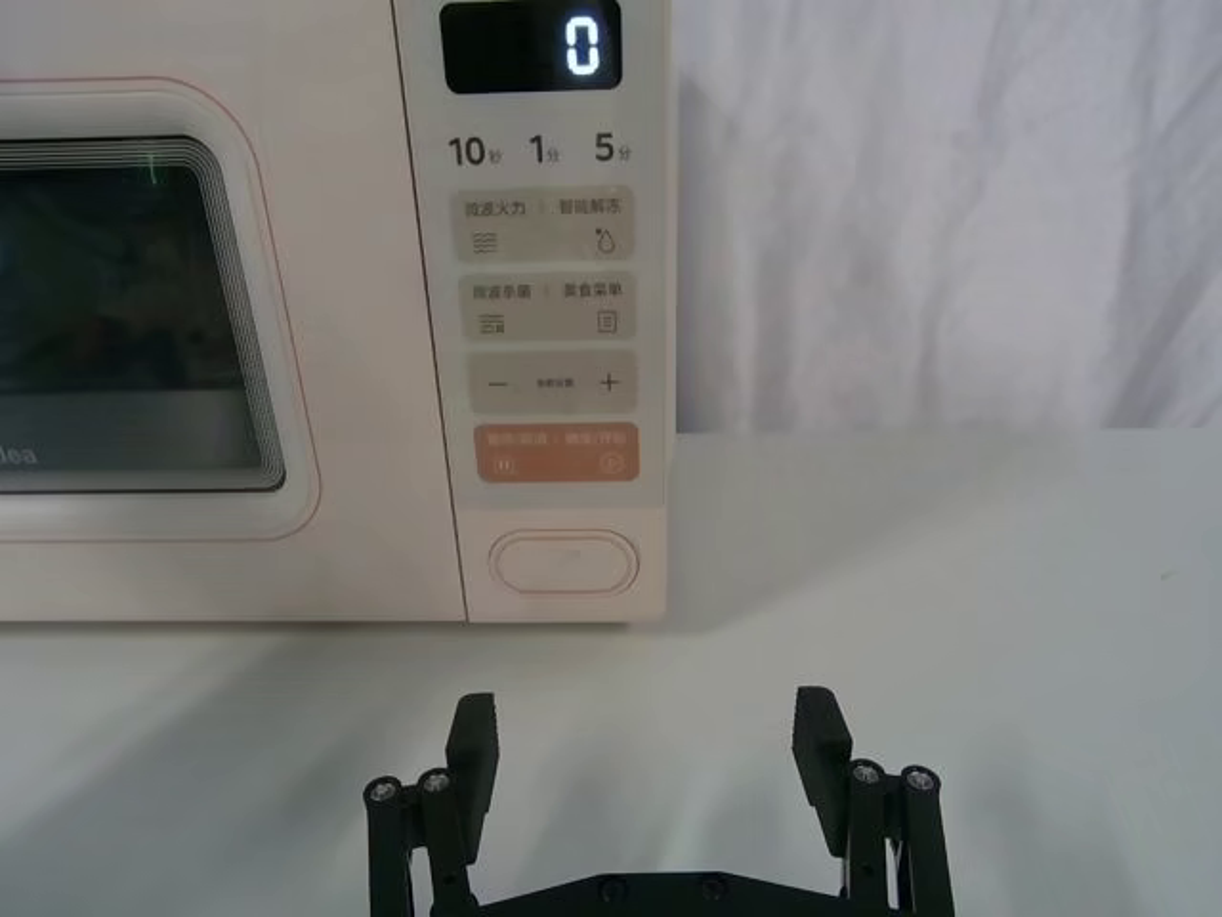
length (the orange key) (cm): 6
the orange key real width (cm): 2
distant one of the display, the pill-shaped button: pill-shaped button
